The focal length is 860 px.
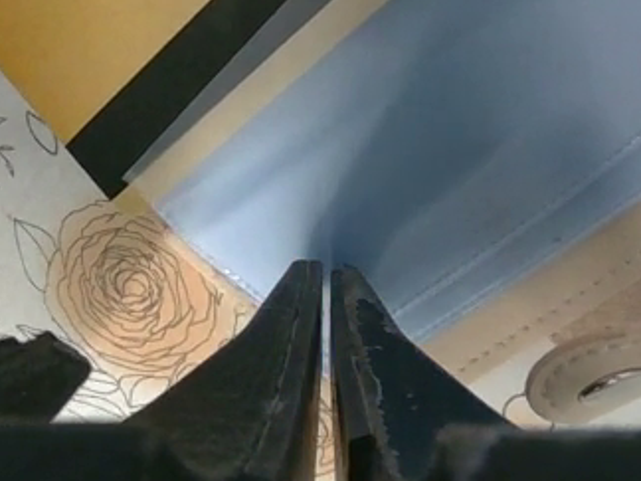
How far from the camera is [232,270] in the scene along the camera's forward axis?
157mm

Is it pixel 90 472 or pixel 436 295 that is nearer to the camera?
pixel 90 472

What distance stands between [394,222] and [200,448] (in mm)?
76

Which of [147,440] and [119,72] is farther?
[119,72]

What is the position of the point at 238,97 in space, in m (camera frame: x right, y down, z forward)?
(-0.013, -0.023, 0.138)

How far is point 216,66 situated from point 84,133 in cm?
2.9

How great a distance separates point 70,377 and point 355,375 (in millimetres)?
46

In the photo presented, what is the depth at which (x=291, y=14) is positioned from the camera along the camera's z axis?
13.0 centimetres

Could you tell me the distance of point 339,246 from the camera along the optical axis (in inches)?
5.82

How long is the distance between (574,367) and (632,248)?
29 mm

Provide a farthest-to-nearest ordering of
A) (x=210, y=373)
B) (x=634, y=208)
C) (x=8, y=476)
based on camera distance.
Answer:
(x=634, y=208) → (x=210, y=373) → (x=8, y=476)

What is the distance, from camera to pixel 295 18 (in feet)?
0.426

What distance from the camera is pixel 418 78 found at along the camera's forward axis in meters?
0.130

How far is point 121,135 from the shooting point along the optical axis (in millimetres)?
147

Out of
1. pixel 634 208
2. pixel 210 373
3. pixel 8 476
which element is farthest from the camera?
pixel 634 208

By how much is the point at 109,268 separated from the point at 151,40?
0.052 metres

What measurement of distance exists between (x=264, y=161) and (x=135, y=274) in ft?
0.143

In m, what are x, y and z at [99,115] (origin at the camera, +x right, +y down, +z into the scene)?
(-0.038, -0.022, 0.147)

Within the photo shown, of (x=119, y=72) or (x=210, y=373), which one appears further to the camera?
(x=119, y=72)

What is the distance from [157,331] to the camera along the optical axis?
175mm

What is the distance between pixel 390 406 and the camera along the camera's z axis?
0.280 ft

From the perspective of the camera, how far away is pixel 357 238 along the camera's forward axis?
14.6cm

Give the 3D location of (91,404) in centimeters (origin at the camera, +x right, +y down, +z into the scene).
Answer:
(-4.9, 3.5, 18.7)
